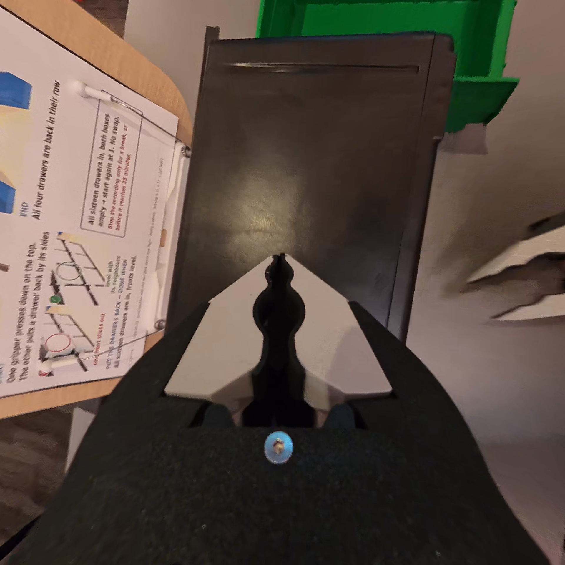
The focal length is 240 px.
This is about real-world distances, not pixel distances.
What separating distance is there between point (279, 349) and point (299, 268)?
2.32 inches

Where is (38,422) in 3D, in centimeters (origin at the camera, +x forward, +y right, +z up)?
(119.9, -123.6, -70.9)

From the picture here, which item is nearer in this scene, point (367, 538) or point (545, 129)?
point (367, 538)

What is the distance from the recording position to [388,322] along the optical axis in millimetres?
143

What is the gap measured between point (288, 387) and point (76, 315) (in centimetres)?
20.6

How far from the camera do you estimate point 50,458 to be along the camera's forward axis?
1182mm

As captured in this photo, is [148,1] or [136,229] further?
[148,1]

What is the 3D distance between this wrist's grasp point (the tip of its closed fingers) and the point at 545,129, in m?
0.434

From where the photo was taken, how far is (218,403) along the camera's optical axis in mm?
63

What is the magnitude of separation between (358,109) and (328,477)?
0.597 feet

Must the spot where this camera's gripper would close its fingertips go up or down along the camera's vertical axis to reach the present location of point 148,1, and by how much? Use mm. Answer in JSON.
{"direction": "up", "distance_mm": 475}

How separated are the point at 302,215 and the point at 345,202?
0.028 meters

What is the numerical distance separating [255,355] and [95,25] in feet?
1.036

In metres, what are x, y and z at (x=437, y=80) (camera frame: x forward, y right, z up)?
(0.141, 0.092, 0.120)

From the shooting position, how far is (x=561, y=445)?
310 millimetres

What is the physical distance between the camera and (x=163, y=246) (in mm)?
265

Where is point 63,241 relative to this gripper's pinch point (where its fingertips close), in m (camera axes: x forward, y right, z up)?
(0.050, -0.188, 0.021)

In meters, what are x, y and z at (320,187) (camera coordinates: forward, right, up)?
(0.151, 0.024, 0.060)

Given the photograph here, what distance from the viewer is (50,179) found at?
0.193 metres

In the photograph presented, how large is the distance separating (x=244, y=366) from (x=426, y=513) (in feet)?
0.161

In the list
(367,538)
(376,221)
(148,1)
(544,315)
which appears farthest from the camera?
(148,1)

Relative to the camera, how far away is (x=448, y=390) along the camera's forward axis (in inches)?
13.08

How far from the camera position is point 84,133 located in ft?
0.673

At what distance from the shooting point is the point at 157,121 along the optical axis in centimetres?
24.5

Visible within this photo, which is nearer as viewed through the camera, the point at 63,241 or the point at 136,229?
the point at 63,241

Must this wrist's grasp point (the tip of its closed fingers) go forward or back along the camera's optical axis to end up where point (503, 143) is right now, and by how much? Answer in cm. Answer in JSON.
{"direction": "forward", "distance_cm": 17.3}

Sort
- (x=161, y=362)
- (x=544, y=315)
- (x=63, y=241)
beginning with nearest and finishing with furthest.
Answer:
(x=161, y=362) < (x=63, y=241) < (x=544, y=315)
